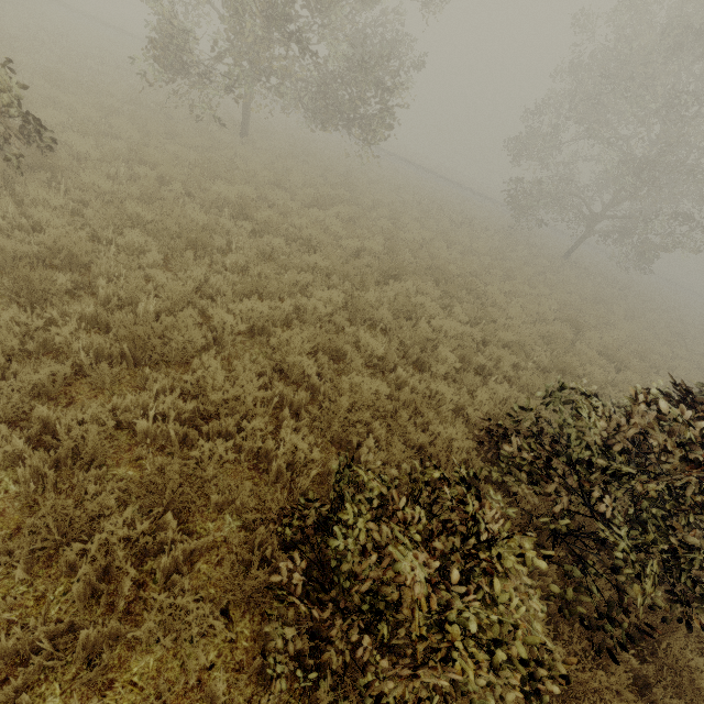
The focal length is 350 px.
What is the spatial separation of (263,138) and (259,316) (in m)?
16.9

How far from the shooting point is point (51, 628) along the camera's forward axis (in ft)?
8.05

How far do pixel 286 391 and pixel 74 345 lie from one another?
8.29ft

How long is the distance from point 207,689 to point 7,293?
4861mm

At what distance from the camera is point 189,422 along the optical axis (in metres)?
4.41

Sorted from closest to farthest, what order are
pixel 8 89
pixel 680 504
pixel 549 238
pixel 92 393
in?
pixel 680 504 → pixel 92 393 → pixel 8 89 → pixel 549 238

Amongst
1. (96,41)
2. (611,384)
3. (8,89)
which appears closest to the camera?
(8,89)

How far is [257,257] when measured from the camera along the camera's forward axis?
7.71 metres

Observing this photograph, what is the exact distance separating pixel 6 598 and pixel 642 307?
2919 centimetres

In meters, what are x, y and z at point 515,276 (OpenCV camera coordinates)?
(7.06, -3.26, 15.22)

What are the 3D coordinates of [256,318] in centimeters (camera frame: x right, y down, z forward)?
(-174, -61, 642)

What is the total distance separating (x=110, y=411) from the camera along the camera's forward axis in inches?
157

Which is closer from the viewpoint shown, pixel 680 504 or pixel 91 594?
pixel 91 594

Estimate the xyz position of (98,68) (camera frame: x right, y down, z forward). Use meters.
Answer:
(-11.28, -12.60, 15.66)

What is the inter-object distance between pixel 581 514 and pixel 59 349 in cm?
660

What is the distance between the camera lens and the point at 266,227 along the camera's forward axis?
9.22 m

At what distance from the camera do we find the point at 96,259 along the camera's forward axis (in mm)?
5785

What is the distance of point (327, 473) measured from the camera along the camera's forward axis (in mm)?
4457

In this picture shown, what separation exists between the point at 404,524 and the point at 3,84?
9.07 meters

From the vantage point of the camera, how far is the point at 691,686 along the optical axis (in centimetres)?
364

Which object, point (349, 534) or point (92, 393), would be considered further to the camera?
point (92, 393)

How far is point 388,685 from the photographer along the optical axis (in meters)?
1.62

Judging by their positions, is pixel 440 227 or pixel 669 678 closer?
pixel 669 678
